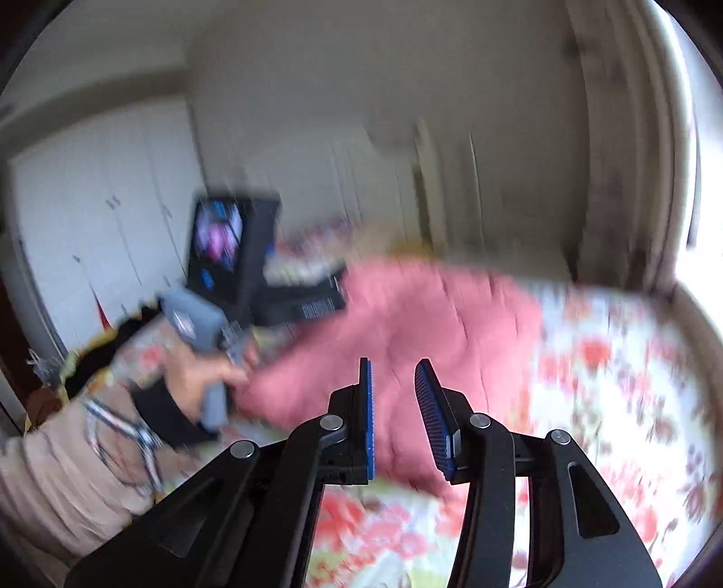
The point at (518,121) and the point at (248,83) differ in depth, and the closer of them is the point at (518,121).
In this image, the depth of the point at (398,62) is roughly 91.9 centimetres.
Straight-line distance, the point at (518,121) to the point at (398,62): 60.0 centimetres.
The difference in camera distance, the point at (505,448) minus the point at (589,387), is -19.2 centimetres.
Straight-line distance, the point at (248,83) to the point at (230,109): 26.5 centimetres.
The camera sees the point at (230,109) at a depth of 151.0 centimetres.
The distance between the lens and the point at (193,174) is 185.1 centimetres.
